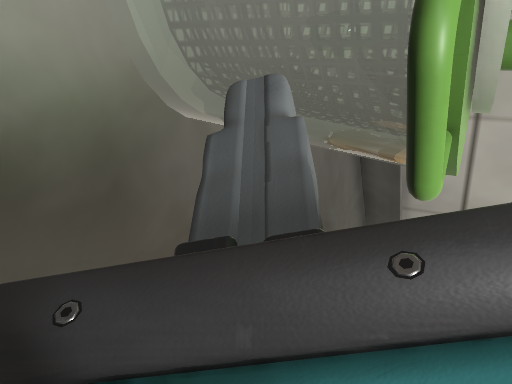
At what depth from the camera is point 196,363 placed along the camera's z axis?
0.056 meters

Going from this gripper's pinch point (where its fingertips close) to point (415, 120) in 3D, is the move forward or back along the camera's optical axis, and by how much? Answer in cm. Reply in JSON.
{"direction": "back", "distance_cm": 3.8}

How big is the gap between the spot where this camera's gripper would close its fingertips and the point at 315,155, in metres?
0.332

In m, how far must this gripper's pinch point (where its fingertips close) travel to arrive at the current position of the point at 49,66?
0.087

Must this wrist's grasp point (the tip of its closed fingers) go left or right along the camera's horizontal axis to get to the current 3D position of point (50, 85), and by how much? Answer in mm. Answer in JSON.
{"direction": "left", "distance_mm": 82}

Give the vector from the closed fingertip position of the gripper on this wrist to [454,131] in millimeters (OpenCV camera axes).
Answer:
(67, 9, 4)

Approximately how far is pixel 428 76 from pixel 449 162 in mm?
85

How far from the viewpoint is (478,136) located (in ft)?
1.897

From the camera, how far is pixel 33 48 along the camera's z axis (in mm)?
163

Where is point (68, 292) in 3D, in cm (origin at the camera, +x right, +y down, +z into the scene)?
(-3.0, 1.6, 7.1)

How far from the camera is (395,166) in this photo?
0.650m

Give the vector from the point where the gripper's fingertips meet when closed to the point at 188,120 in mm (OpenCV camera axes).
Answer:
(-42, -12, 108)

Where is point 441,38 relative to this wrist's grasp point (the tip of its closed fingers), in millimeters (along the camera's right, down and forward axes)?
(38, -4, -53)

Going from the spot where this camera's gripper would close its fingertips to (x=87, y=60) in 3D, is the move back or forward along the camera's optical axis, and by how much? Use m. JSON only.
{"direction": "forward", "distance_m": 0.037}

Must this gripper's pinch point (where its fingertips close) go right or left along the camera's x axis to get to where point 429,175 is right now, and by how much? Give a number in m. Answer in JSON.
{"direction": "right", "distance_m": 0.046}

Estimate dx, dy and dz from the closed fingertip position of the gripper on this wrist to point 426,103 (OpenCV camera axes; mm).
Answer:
(39, 9, -43)

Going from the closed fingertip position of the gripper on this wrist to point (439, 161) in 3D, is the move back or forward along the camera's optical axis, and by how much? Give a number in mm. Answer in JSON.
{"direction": "back", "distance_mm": 29}

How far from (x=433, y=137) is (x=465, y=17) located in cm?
3.8

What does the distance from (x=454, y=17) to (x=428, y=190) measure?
49 millimetres

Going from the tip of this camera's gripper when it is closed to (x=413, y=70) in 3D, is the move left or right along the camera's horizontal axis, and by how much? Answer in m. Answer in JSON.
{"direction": "right", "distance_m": 0.034}
